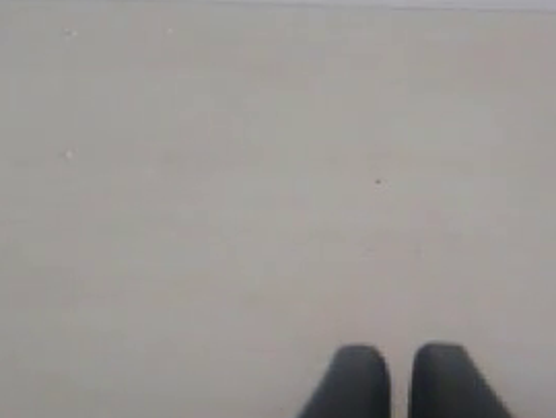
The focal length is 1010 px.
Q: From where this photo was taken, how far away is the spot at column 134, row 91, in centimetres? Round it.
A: 54 cm or so.
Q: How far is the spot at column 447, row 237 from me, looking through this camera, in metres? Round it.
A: I'd estimate 0.42 m.
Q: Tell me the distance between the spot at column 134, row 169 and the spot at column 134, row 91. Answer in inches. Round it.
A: Roughly 3 in in a straight line.
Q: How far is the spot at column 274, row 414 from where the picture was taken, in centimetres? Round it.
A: Close to 34 cm.
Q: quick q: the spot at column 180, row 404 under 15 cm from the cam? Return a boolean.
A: false
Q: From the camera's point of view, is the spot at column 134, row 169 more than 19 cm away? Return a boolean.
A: true
